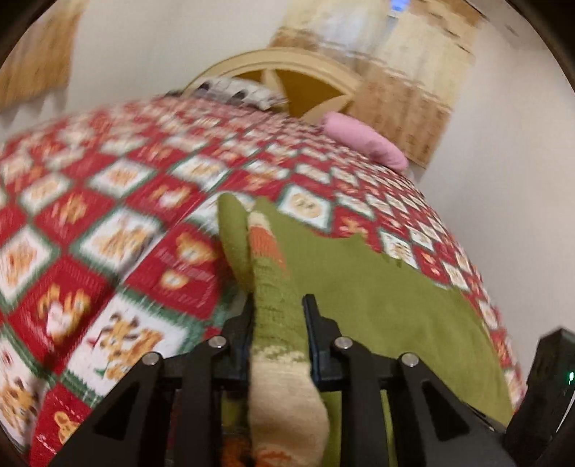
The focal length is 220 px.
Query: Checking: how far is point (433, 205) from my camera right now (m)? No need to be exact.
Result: 1.72
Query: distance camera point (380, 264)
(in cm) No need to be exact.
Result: 27
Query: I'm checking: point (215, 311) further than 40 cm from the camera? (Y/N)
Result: N
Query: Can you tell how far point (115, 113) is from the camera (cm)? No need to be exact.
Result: 50
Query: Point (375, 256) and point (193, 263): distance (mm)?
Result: 226
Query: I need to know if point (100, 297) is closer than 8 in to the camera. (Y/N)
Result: Y
